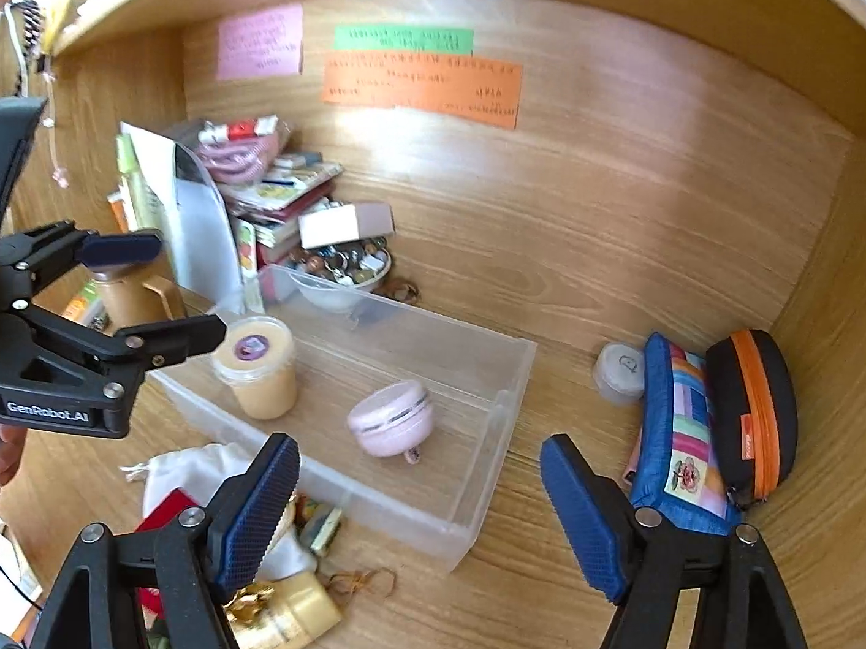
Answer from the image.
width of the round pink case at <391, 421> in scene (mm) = 55
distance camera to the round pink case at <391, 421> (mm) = 240
